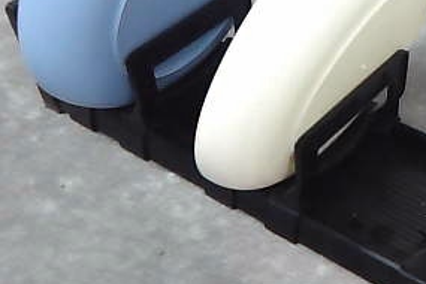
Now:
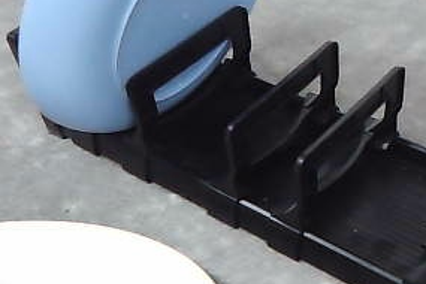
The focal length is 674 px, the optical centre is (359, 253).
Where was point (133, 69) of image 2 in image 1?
[133, 45]
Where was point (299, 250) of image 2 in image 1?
[297, 232]
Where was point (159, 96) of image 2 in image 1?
[159, 72]
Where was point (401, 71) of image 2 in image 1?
[404, 55]
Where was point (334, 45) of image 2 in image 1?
hidden
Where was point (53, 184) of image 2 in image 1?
[49, 159]
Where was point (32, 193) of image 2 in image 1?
[27, 167]
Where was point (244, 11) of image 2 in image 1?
out of view
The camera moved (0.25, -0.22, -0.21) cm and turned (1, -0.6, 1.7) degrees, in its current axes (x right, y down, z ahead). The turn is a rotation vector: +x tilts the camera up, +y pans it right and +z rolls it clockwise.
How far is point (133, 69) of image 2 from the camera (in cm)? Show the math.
In image 1: (133, 45)
Lens distortion: small
With the camera's turn undone = (133, 45) rotated by (-1, 0.6, -1.7) degrees = (136, 65)
Disparity in y = 65 - 69 = -4 px, too small to triangulate
Depth by eye ~ 39.2 cm
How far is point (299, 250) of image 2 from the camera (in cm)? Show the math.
In image 1: (297, 232)
Lens distortion: small
With the camera's turn undone = (297, 232) rotated by (-1, 0.6, -1.7) degrees = (304, 246)
Disparity in x = 304 - 299 = 5 px, too small to triangulate
Depth by eye ~ 39.9 cm
